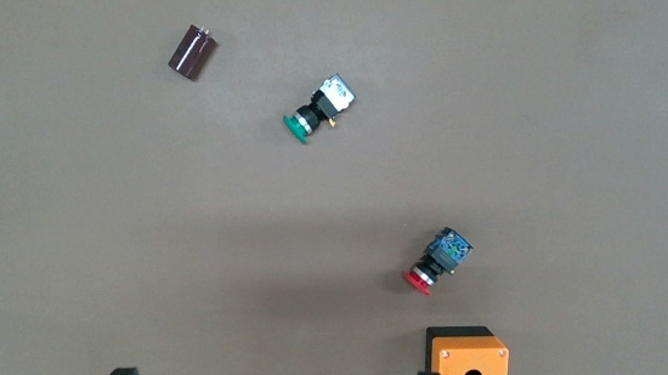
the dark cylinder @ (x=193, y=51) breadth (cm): 3.3
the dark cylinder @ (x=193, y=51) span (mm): 53
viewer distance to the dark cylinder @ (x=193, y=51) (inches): 19.8
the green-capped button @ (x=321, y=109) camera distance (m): 0.513
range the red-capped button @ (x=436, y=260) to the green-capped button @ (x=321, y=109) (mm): 215
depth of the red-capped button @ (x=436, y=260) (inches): 21.3
